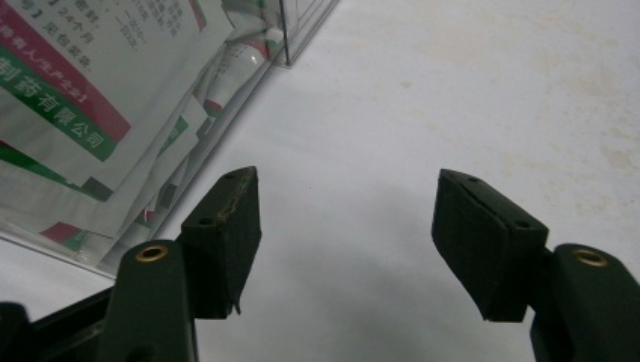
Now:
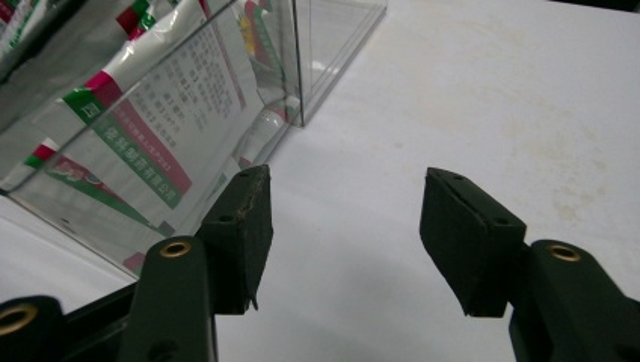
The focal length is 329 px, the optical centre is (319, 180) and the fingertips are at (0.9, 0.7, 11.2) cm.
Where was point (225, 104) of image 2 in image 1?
[171, 13]
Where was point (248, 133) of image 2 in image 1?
[215, 67]
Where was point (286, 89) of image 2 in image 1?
[265, 18]
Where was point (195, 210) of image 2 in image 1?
[142, 164]
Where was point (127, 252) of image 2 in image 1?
[37, 220]
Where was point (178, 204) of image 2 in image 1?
[112, 154]
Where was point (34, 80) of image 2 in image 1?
out of view
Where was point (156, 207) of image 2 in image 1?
[72, 157]
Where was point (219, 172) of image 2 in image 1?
[174, 115]
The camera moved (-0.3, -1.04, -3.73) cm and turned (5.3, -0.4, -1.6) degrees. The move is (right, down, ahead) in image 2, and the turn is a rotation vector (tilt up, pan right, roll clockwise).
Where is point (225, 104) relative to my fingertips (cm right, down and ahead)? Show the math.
Match in image 1: (171, 13)
Lens distortion: small
With the camera's turn undone = (171, 13) rotated by (-5.3, 0.4, 1.6) degrees = (184, 46)
Disparity in y = 46 - 104 = -58 px
Pixels from centre = 46 - 180 = -134 px
Depth = (focal length * move down - pixels from centre * move ahead) / disparity = (329 * (-1.04) - (-134) * (-3.73)) / (-58) = (-342.16 - 499.82) / (-58) = -841.98 / (-58) = 14.5 cm
Right of the camera = (x - centre x) * depth / focal length = (225 - 319) * 14.5 / 329 = -4.1 cm
Down from the camera = (y - centre y) * depth / focal length = (104 - 180) * 14.5 / 329 = -3.3 cm
From the fingertips = (right, down, depth) - fingertips = (-4.1, -3.3, 14.5) - (0.9, 0.7, 11.2) = (-5.0, -4.0, 3.3) cm
Between the fingers? no
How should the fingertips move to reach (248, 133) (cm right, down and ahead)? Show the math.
Match in image 1: (215, 67)
Lens distortion: small
With the camera's turn undone = (215, 67) rotated by (-5.3, 0.4, 1.6) degrees = (223, 98)
Disparity in y = 98 - 133 = -35 px
Pixels from centre = 98 - 180 = -82 px
Depth = (focal length * move down - pixels from centre * move ahead) / disparity = (329 * (-1.04) - (-82) * (-3.73)) / (-35) = (-342.16 - 305.86) / (-35) = -648.02 / (-35) = 18.5 cm
Right of the camera = (x - centre x) * depth / focal length = (248 - 319) * 18.5 / 329 = -4.0 cm
Down from the camera = (y - centre y) * depth / focal length = (133 - 180) * 18.5 / 329 = -2.6 cm
From the fingertips = (right, down, depth) - fingertips = (-4.0, -2.6, 18.5) - (0.9, 0.7, 11.2) = (-4.9, -3.3, 7.3) cm
Between the fingers? no
